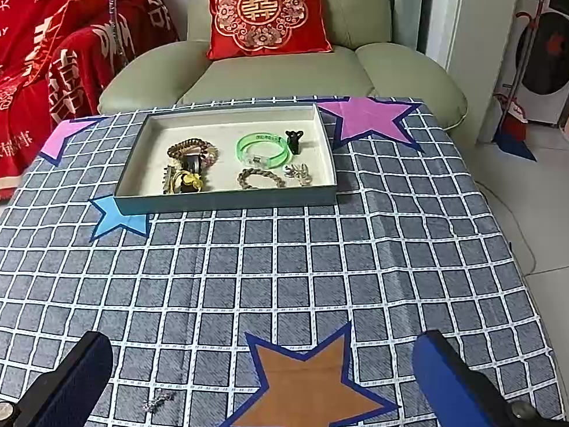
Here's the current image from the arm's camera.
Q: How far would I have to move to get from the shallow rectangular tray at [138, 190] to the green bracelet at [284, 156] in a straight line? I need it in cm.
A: 21.9 centimeters
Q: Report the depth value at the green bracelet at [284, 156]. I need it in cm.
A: Roughly 51.3 centimeters from the viewpoint.
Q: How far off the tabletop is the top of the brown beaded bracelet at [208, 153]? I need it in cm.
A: It reaches 2.7 centimeters.
